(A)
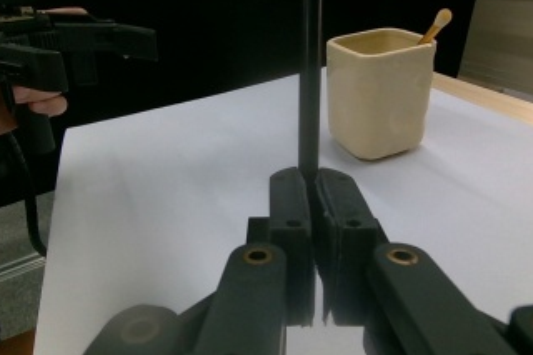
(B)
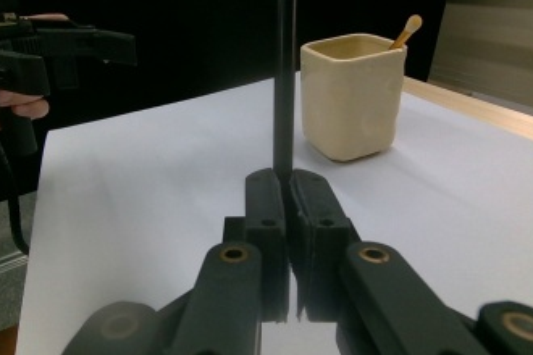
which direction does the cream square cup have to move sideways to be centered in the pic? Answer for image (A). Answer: left
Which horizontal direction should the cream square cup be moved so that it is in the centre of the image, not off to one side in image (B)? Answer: left
